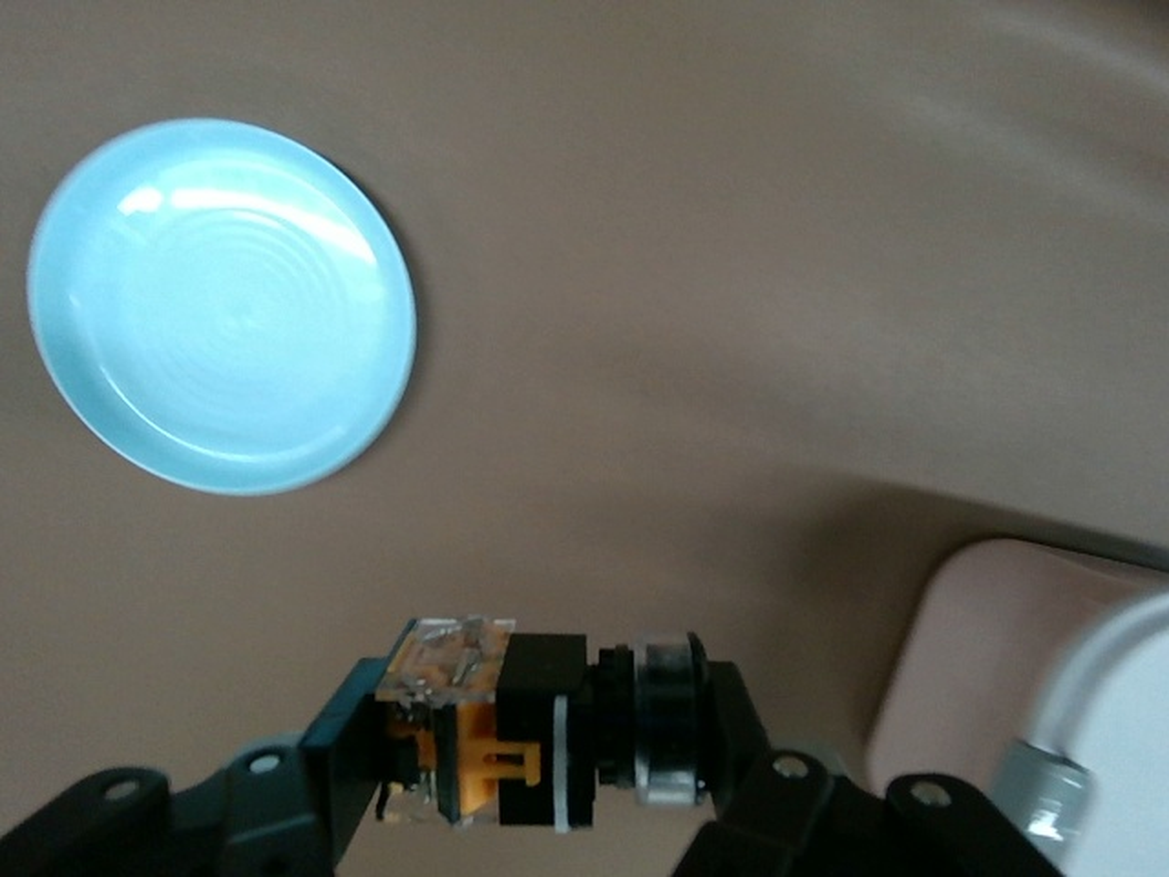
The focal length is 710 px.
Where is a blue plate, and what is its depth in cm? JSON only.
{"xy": [221, 300], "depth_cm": 36.2}
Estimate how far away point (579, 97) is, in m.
0.36
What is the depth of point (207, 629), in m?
0.41
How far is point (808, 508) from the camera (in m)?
0.43
